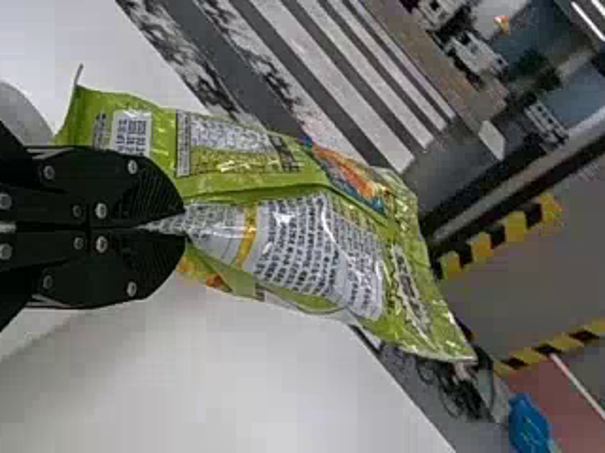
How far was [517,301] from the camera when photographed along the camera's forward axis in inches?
79.90

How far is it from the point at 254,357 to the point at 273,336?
0.040m

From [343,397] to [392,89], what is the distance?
4153 mm

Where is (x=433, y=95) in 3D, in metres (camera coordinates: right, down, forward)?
(1.782, -1.782, 5.504)

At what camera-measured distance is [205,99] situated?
6.336 feet

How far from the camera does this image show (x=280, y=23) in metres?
3.170

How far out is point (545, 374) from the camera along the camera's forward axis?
239.6 centimetres

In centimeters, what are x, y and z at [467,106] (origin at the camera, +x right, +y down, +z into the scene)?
(251.0, -182.2, 614.5)

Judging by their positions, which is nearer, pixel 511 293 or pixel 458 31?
pixel 511 293

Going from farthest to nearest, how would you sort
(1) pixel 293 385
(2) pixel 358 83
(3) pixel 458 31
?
(3) pixel 458 31 → (2) pixel 358 83 → (1) pixel 293 385

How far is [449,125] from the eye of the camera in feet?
16.587

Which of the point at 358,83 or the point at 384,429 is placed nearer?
the point at 384,429

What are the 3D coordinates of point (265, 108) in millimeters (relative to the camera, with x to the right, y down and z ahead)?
(-201, -651, 2261)

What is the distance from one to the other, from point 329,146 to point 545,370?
1.862 metres

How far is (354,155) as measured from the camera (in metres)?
2.674

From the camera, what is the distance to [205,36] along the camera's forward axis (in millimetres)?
2269

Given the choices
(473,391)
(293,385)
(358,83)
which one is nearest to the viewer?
(293,385)

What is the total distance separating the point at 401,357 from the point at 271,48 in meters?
2.139

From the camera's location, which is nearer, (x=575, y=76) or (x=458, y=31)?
(x=458, y=31)

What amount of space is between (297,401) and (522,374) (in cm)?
243.6

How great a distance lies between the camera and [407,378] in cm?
173.6

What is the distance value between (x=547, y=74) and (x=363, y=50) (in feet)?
29.005

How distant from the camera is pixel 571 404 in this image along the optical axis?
96.62 inches
